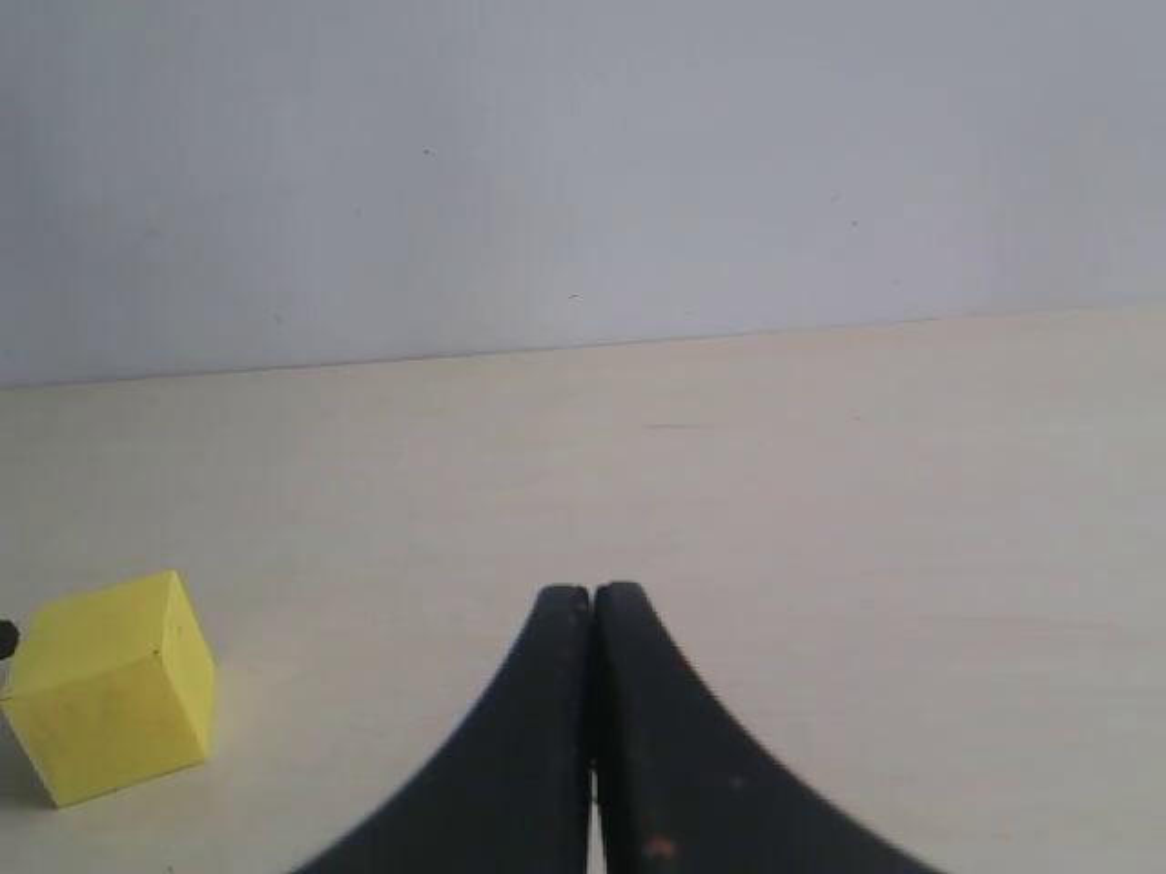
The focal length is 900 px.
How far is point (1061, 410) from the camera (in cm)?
51.5
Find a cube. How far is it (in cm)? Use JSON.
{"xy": [106, 696], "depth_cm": 33.1}
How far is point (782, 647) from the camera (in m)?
0.373
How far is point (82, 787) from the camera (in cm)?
34.0
